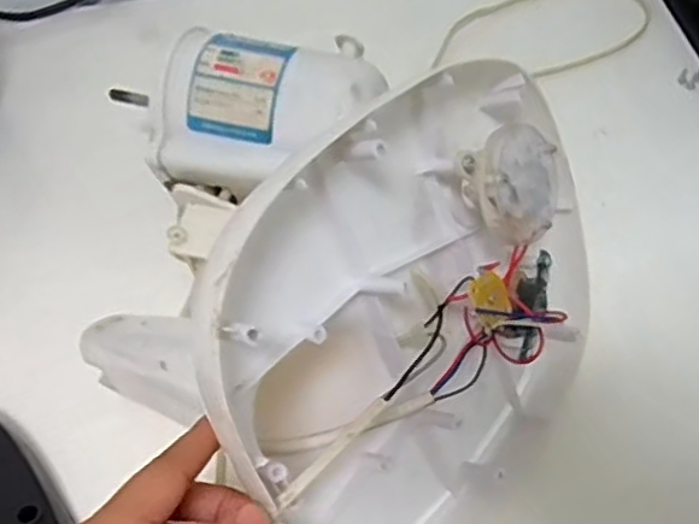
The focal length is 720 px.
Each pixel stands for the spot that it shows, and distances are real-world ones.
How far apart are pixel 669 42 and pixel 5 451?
0.611 m

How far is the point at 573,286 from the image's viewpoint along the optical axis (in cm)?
38.7

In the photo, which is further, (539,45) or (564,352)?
(539,45)

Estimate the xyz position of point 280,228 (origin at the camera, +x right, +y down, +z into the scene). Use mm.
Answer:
(-23, -10, 274)

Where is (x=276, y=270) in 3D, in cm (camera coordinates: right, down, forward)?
(-2.5, 0.5, 27.5)

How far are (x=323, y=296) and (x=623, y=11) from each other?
541mm

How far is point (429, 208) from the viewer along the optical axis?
13.13 inches

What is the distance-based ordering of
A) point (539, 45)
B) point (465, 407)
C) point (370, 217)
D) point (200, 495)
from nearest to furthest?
1. point (200, 495)
2. point (370, 217)
3. point (465, 407)
4. point (539, 45)

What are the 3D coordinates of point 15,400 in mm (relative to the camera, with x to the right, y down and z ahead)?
(-188, 83, 439)

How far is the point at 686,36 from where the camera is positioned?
2.154 ft

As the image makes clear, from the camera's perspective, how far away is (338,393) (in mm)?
326

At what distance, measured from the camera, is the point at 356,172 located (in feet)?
0.982

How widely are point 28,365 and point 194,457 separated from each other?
10.10 inches

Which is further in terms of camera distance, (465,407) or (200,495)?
(465,407)

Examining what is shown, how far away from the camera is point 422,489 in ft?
1.092

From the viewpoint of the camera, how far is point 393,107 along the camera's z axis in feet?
1.010

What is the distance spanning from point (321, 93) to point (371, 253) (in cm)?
18.7

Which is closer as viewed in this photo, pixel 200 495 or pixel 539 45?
pixel 200 495

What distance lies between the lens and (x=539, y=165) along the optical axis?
12.85 inches

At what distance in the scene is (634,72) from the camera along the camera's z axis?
0.615m

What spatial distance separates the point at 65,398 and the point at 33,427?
25 mm

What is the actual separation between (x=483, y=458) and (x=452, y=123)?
16.4 cm

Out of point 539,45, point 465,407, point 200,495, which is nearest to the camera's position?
point 200,495
